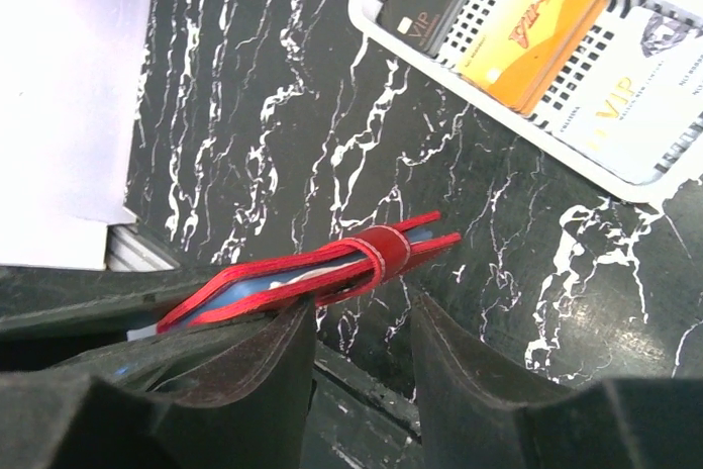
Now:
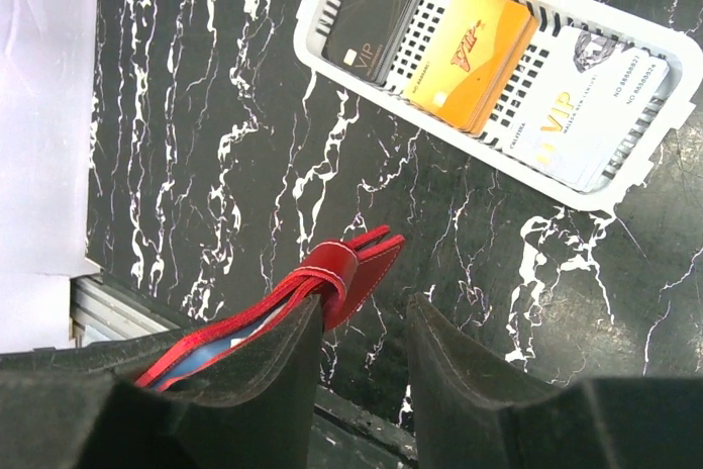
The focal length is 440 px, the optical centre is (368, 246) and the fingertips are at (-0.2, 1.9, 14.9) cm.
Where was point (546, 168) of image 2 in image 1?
[597, 155]
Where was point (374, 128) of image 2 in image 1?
[420, 101]
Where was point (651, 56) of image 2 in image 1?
out of view
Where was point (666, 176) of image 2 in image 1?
out of view
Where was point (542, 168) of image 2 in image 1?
[592, 155]
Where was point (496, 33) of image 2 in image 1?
[561, 10]
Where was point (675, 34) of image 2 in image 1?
out of view
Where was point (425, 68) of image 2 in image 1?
[481, 42]
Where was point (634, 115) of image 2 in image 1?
[699, 108]
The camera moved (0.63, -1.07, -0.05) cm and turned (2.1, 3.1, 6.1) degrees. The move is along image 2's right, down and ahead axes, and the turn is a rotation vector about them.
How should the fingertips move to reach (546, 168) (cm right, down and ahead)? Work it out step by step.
Match in image 1: (597, 155)
Lens distortion: small
Without the rotation = (597, 155) rotated by (-2.1, -3.1, -6.1) degrees = (556, 152)
Parallax in y = 152 - 168 = -16 px
Pixels from centre = 152 - 246 = -94 px
Depth = (focal length * move down - pixels from centre * move ahead) / parallax = (440 * (-1.07) - (-94) * (-0.05)) / (-16) = (-470.8 - 4.7) / (-16) = -475.5 / (-16) = 29.7 cm
Right of the camera = (x - centre x) * depth / focal length = (546 - 368) * 29.7 / 440 = 12.0 cm
Down from the camera = (y - centre y) * depth / focal length = (168 - 246) * 29.7 / 440 = -5.3 cm
From the fingertips = (right, down, depth) - fingertips = (12.0, -5.3, 29.7) - (-0.2, 1.9, 14.9) = (12.2, -7.2, 14.8) cm
Is that point where the fingertips would close? no
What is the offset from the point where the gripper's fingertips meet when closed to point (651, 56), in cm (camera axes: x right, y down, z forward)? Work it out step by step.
Match in image 1: out of view, so can't triangulate
Depth by eye ≈ 25.6 cm
Right of the camera ≈ 16.8 cm
Down from the camera ≈ -11.2 cm
From the fingertips = (right, down, depth) - fingertips = (16.8, -11.2, 25.6) - (-0.2, 1.9, 14.9) = (17.0, -13.1, 10.7) cm
Is that point where the fingertips would close? no
